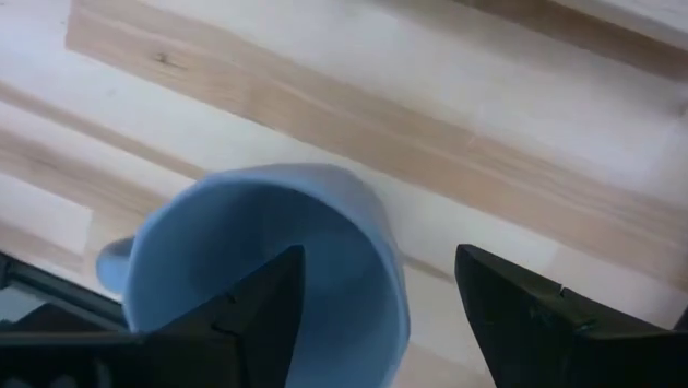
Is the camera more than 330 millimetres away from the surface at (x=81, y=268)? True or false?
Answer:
False.
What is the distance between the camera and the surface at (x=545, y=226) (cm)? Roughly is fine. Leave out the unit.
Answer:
18
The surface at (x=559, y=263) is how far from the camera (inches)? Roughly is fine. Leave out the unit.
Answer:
7
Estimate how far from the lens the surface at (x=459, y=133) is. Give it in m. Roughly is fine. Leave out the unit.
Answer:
0.18
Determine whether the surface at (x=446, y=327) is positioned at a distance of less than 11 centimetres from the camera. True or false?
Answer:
False.
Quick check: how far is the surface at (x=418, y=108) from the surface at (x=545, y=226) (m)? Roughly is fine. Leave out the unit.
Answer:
0.09
